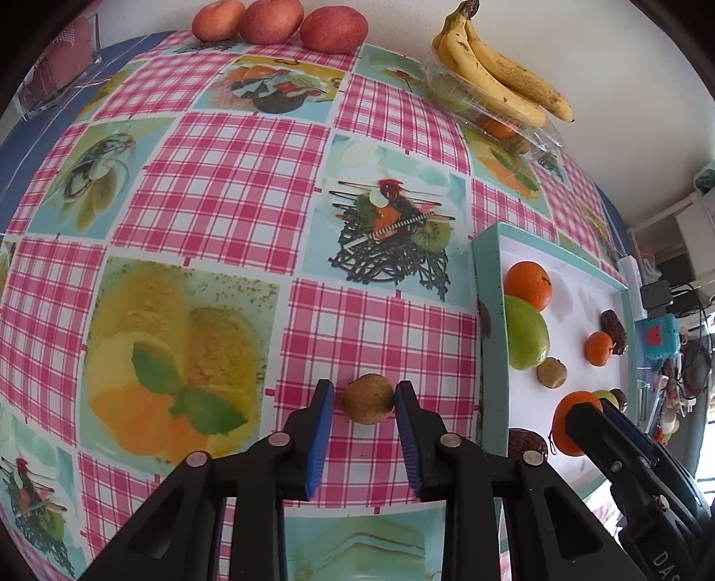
the small brown round fruit at [368, 399] range from camera ... 11.3 cm
the point at [366, 200] range from camera ... 17.5 cm
the checked tablecloth at [213, 188] range from camera ... 14.6 cm
